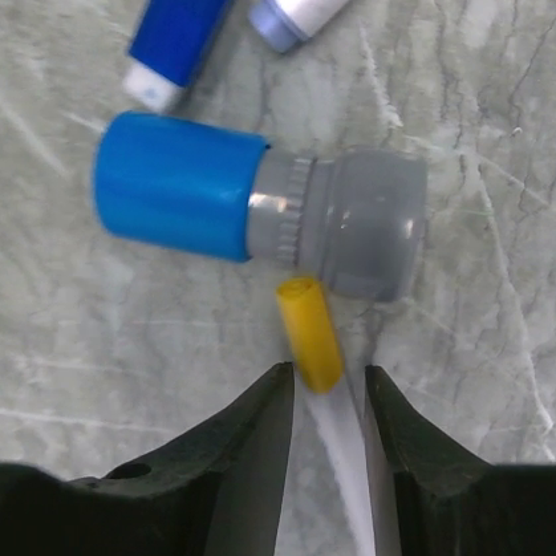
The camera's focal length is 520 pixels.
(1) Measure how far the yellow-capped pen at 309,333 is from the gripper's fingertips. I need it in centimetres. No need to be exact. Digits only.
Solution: 2
